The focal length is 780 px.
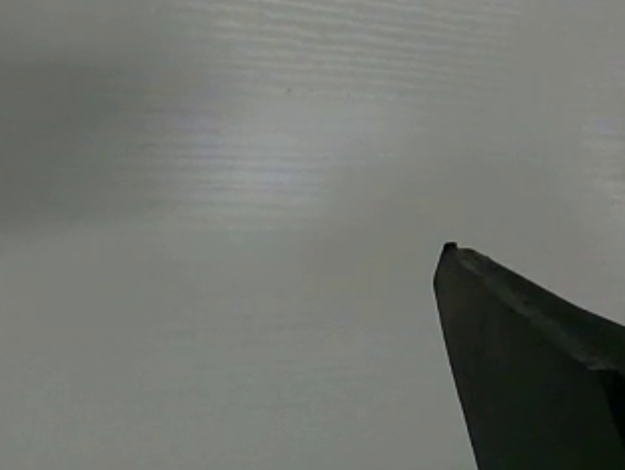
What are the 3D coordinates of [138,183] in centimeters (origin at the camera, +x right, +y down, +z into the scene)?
(-5.0, -1.5, 21.9)

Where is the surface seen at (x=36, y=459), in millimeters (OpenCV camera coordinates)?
(-92, 75, 260)

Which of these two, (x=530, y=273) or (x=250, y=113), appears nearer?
(x=250, y=113)

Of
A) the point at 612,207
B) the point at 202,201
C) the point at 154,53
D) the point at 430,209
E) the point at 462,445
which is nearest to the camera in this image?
the point at 154,53

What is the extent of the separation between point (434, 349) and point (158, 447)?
104 millimetres

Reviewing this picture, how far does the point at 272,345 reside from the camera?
26.7 centimetres

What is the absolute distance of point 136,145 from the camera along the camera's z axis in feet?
0.699

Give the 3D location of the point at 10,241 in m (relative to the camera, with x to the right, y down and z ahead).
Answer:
(-0.086, 0.002, 0.216)

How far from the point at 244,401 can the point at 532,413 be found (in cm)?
17.8

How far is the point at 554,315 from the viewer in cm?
11.0

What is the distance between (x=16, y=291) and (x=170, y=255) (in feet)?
0.152

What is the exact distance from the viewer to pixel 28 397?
246mm

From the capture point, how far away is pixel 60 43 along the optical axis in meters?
0.192

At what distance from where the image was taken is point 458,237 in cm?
26.8

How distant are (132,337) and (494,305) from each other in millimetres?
151

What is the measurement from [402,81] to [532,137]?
5.2cm

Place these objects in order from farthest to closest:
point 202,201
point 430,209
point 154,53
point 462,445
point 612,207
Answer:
point 462,445 → point 612,207 → point 430,209 → point 202,201 → point 154,53

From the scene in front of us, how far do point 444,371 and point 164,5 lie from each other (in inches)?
6.80

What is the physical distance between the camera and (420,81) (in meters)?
0.232

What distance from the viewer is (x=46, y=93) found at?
7.77 inches

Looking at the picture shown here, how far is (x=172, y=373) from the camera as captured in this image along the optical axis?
26.0 centimetres

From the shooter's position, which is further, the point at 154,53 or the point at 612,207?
the point at 612,207

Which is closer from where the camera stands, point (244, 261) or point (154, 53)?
point (154, 53)
